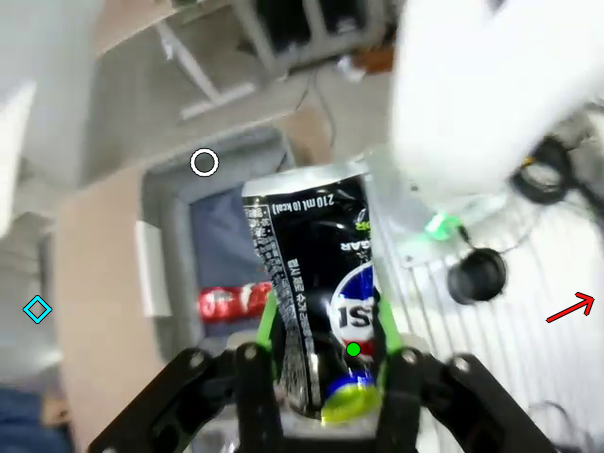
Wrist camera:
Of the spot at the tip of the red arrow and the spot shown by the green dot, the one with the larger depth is the spot at the tip of the red arrow.
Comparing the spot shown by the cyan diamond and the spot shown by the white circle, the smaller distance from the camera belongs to the spot shown by the white circle.
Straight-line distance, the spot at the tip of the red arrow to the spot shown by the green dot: 64.5 cm.
